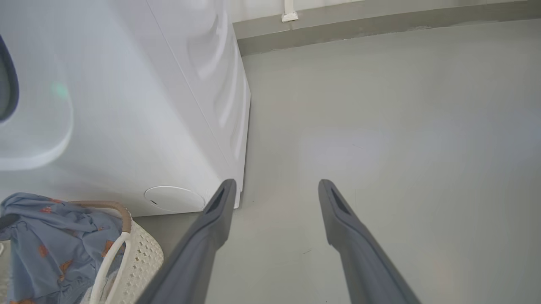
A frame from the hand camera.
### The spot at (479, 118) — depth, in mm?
468 millimeters

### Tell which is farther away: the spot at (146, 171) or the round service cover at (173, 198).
the round service cover at (173, 198)

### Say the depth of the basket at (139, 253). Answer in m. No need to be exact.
0.32 meters

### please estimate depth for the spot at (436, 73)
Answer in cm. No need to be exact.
59 centimeters

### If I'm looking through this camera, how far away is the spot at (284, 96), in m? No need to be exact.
0.66 meters

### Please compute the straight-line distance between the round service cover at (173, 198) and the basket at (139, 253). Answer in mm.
98 millimeters

